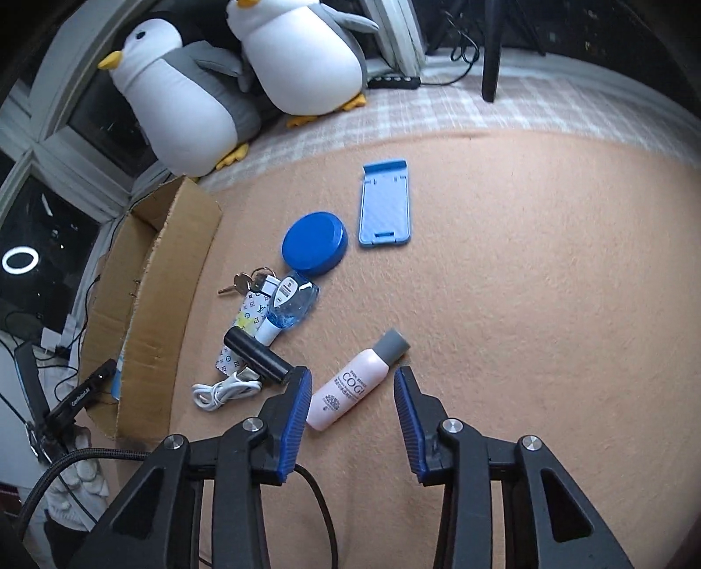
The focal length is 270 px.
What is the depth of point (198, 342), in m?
0.212
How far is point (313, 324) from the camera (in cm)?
17.9
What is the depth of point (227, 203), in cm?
26.8
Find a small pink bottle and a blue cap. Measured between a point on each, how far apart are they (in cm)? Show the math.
Small pink bottle: at (368, 368), depth ≈ 14.0 cm
Blue cap: at (315, 244), depth ≈ 18.6 cm
Gap across the image ≈ 8.4 cm
Depth gap = 18.6 - 14.0 = 4.6 cm
Straight-line distance = sqrt(gap across the image^2 + depth gap^2) = sqrt(8.4^2 + 4.6^2) = 9.6 cm
